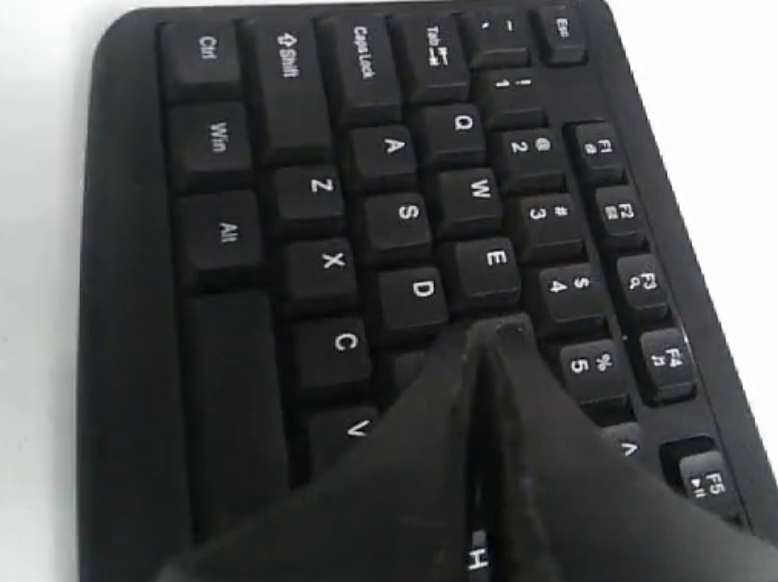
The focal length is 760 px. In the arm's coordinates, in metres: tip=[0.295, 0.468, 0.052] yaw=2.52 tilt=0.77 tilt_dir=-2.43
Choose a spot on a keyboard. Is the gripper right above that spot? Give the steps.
Keyboard: at (326, 183)
Spot straight below the gripper: (411, 452)
Offset right in the image ≈ -0.025 m
Offset up in the image ≈ 0.057 m
Image right, in the arm's axes = (cos(yaw), sin(yaw)) = (cos(2.52), sin(2.52)) = (-0.813, 0.582)
Image up, in the arm's axes = (-sin(yaw), cos(yaw)) = (-0.582, -0.813)
Move = offset right × image right + offset up × image up = -0.025 × (-0.813, 0.582) + 0.057 × (-0.582, -0.813) = (-0.013, -0.061) m
New position = tip + move = (0.295, 0.468) + (-0.013, -0.061) = (0.282, 0.407) m
Distance to move = √((-0.013)² + (-0.061)²) = 0.062 m
Lined up (within 0.02 m)? 0.062 ≥ 0.02, so no
